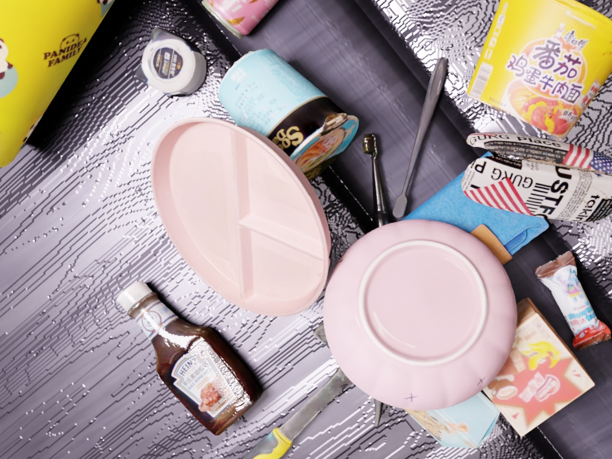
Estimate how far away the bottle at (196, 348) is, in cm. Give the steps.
Edges: (126, 288), (242, 414)
Actual span ~ 19.9 cm
Span in the image = sqrt((242 - 126)**2 + (414 - 288)**2) = 171 px
Focal length ~ 590 px
Distance = focal length * actual span / span in the image = 590 * 19.9 / 171 = 68.7 cm
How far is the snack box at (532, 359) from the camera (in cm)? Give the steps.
Edges: (517, 304), (588, 390)
Actual span ~ 11.8 cm
Span in the image = sqrt((588 - 517)**2 + (390 - 304)**2) = 112 px
Distance = focal length * actual span / span in the image = 590 * 11.8 / 112 = 62.2 cm
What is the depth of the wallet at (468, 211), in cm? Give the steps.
Edges: (405, 218), (549, 225)
Actual span ~ 15.6 cm
Span in the image = sqrt((549 - 405)**2 + (225 - 218)**2) = 144 px
Distance = focal length * actual span / span in the image = 590 * 15.6 / 144 = 63.9 cm
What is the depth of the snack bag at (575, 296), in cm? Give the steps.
Edges: (552, 260), (594, 344)
Actual span ~ 10.1 cm
Span in the image = sqrt((594 - 552)**2 + (344 - 260)**2) = 94 px
Distance = focal length * actual span / span in the image = 590 * 10.1 / 94 = 63.4 cm
